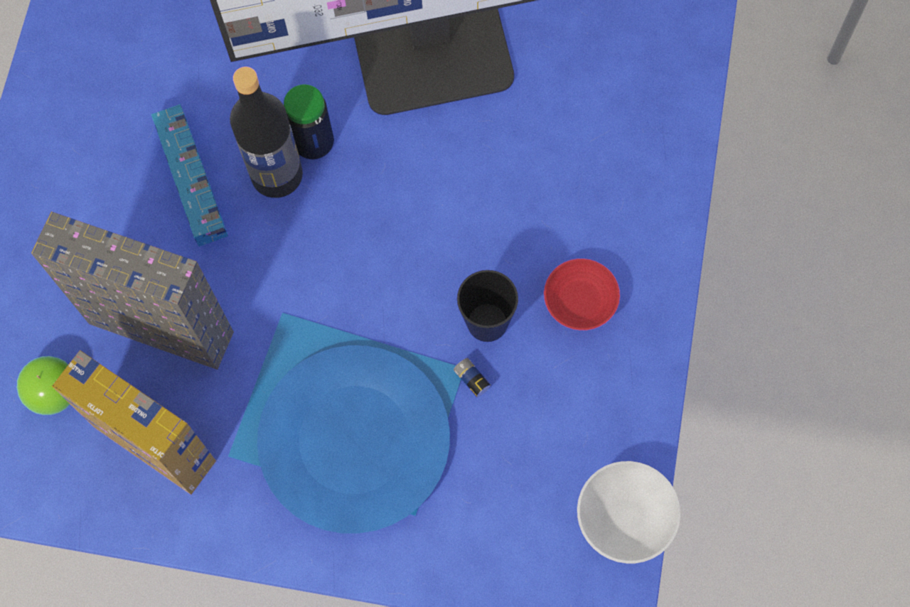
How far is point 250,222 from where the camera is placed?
2138mm

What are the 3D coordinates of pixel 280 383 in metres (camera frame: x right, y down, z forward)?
(-0.239, 0.110, 2.042)

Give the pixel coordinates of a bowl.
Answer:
(628, 512)

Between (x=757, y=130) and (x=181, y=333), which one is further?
(x=757, y=130)

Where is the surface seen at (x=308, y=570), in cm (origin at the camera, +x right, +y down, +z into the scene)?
(-19.4, 35.4, 197.6)

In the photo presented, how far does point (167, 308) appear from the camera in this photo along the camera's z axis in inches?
72.24

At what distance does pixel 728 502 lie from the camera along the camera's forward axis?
2.85 metres

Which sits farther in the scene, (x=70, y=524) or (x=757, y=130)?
(x=757, y=130)

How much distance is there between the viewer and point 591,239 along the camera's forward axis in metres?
2.12

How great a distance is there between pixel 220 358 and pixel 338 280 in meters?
0.20

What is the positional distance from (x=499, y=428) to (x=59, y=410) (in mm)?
597

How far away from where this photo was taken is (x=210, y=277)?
2.11 m

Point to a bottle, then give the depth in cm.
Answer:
(264, 138), 196.8 cm

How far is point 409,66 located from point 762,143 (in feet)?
3.73

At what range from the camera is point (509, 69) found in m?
2.20

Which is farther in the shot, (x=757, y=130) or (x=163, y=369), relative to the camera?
(x=757, y=130)

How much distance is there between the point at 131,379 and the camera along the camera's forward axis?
206.6 centimetres

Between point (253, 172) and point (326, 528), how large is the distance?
19.85 inches

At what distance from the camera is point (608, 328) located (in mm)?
2076
